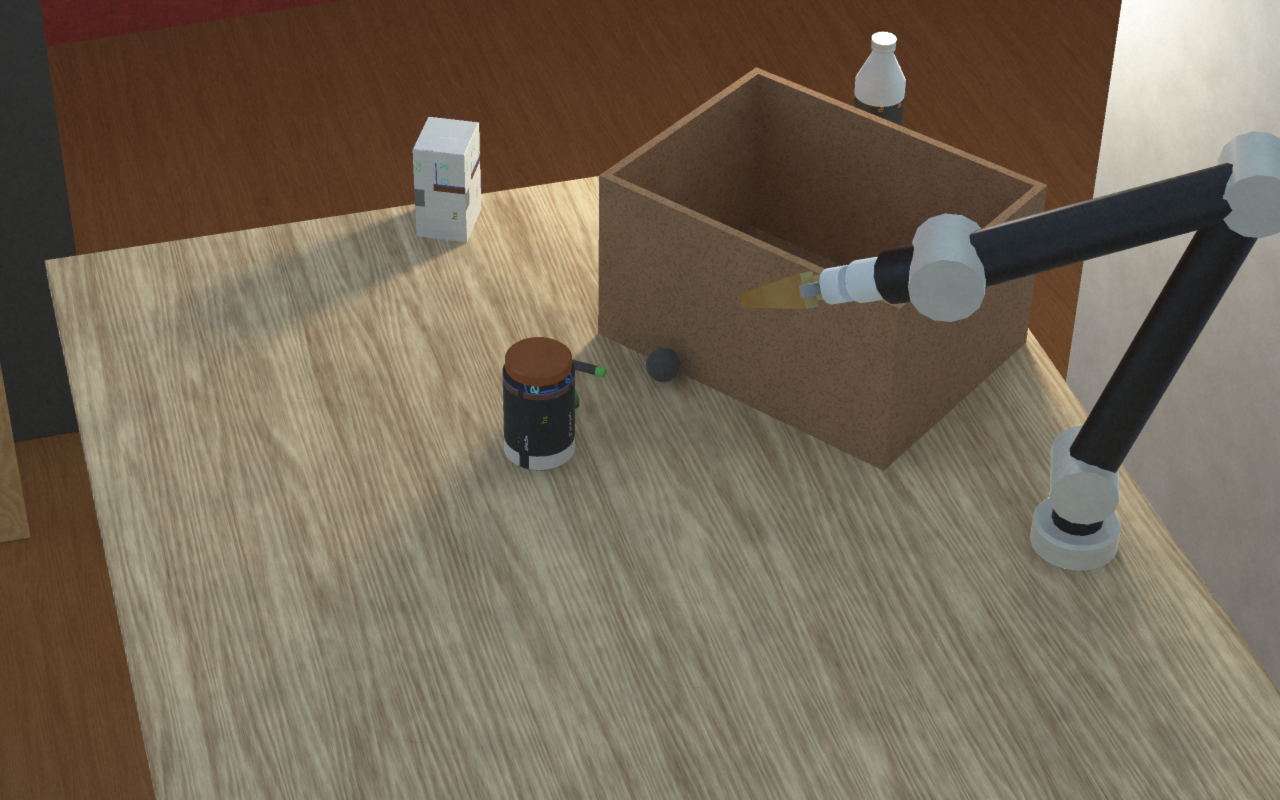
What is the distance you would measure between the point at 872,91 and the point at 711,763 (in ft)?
3.414

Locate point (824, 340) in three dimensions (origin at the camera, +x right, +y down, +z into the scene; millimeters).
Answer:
(199, -64, 2806)

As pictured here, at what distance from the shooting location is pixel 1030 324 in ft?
15.079

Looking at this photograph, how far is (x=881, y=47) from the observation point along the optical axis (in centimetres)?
318.5

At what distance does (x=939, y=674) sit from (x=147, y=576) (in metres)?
0.821

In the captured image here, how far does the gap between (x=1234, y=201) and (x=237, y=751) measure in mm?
1080

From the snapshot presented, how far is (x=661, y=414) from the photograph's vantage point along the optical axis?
292.0cm

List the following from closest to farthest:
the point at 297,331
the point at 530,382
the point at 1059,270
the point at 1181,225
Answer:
the point at 1181,225, the point at 530,382, the point at 297,331, the point at 1059,270

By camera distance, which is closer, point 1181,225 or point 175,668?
point 1181,225

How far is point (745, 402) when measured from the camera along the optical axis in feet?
9.631

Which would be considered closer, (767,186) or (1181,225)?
(1181,225)

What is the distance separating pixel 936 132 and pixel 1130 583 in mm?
2483

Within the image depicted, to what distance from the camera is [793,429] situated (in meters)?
2.903

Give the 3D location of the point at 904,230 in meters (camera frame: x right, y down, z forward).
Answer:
(0.311, -0.199, 3.055)

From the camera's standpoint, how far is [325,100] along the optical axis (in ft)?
16.882

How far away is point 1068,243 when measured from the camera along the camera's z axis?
2.415 m

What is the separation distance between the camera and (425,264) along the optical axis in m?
3.141
